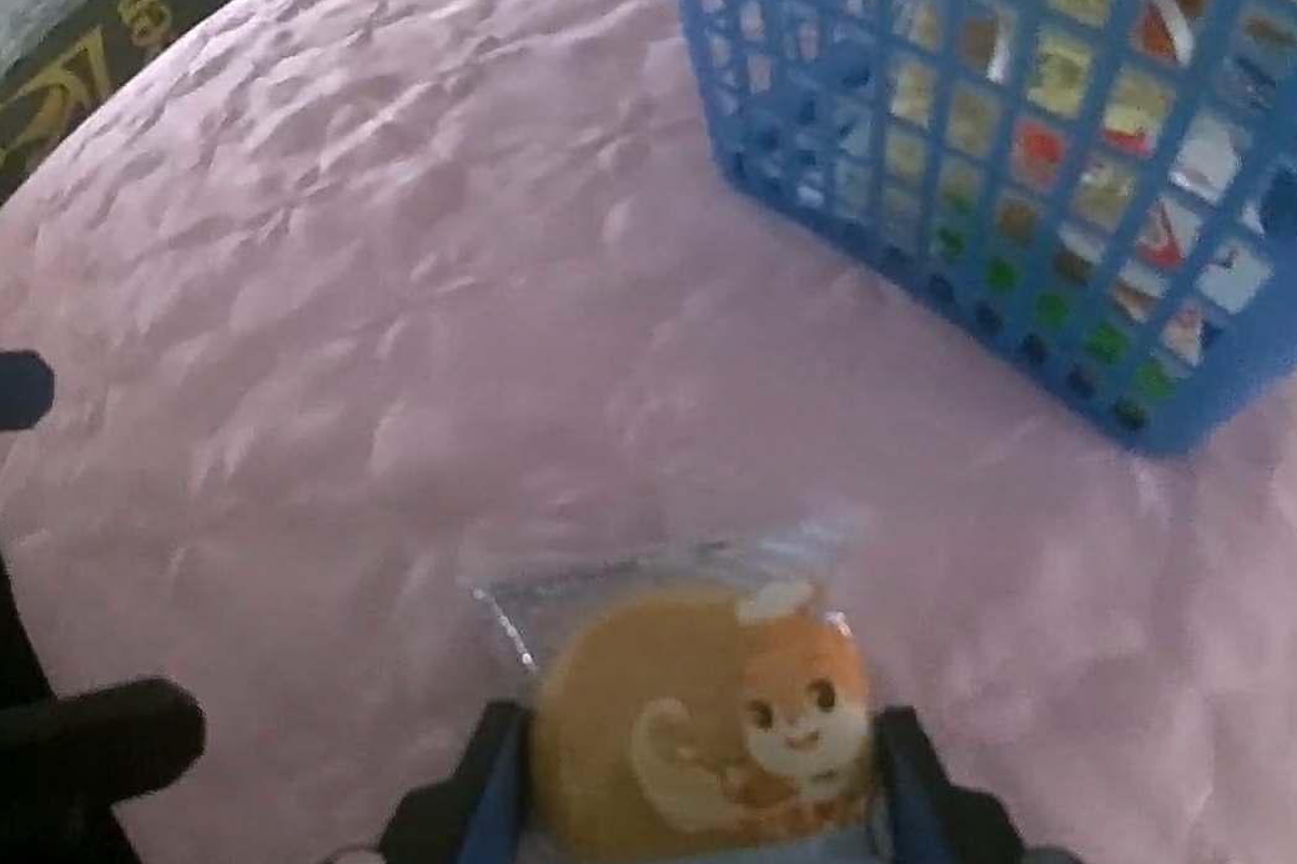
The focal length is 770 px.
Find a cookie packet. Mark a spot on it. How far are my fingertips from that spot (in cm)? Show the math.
Where the fingertips would meet: at (706, 731), depth ≈ 12.9 cm
Cookie packet: at (707, 818), depth ≈ 10.4 cm
Forward = object depth − fingertip depth = 10.4 − 12.9 = -2.5 cm
Right of the fingertips ≈ 0.0 cm
Down from the fingertips ≈ 0.6 cm
Distance = √(forward² + right² + down²) = √((-2.5)² + 0.0² + 0.6²) = 2.6 cm
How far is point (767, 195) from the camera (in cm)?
16.4
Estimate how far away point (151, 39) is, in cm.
36.7
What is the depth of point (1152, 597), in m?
0.127
